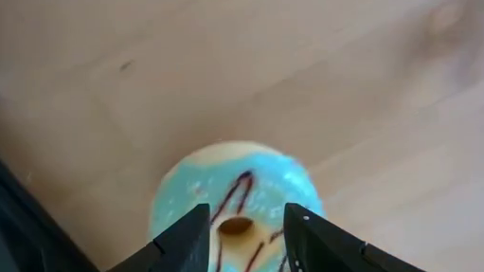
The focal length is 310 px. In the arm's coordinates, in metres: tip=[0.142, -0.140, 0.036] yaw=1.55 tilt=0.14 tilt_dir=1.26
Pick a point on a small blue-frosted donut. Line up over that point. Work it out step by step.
Small blue-frosted donut: at (237, 176)
Going straight down, the gripper lands at: (229, 196)
Gap right in the image ≈ 0.003 m
Gap up in the image ≈ 0.008 m
Image right, in the arm's axes = (cos(yaw), sin(yaw)) = (cos(1.55), sin(1.55)) = (0.021, 1.000)
Image up, in the arm's axes = (-sin(yaw), cos(yaw)) = (-1.000, 0.021)
Move = gap right × image right + gap up × image up = 0.003 × (0.021, 1.000) + 0.008 × (-1.000, 0.021) = (-0.008, 0.003) m
New position = tip + move = (0.142, -0.140) + (-0.008, 0.003) = (0.134, -0.137) m
Length of the move = √((-0.008)² + 0.003²) = 0.009 m
Lined up before the move (within 0.02 m)? 0.009 < 0.02, so yes
